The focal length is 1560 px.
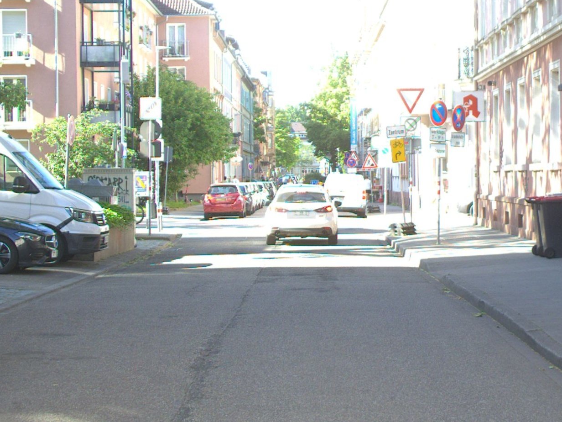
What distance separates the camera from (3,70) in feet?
198

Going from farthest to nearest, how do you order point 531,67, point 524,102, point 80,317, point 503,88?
point 503,88, point 524,102, point 531,67, point 80,317

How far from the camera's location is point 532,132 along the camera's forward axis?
3618 cm

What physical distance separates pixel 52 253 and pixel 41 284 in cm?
205

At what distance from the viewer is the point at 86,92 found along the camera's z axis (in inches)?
2684

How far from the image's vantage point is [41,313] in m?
19.2

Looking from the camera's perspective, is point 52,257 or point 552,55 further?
point 552,55

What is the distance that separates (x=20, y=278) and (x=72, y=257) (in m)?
2.03

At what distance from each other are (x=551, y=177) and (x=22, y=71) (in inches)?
1548

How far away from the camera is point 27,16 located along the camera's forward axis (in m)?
68.5

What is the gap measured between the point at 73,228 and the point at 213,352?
15013 mm

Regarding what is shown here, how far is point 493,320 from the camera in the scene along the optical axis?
57.1 ft

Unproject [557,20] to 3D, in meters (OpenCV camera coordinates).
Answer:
(5.74, -3.92, 32.25)

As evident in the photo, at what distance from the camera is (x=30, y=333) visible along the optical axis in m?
16.6

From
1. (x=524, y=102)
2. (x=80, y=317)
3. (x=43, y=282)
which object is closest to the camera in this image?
(x=80, y=317)

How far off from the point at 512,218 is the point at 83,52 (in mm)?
32556

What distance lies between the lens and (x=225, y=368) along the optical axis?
13.1 m

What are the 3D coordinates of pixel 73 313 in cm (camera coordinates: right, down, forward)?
(-251, 123, 1909)

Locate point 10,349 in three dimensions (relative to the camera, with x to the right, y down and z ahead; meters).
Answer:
(-2.60, 1.32, 15.15)

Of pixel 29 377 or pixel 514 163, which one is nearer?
pixel 29 377

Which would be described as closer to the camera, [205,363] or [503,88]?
[205,363]

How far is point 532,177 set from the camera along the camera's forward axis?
119 ft

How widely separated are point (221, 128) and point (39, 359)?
2513 inches
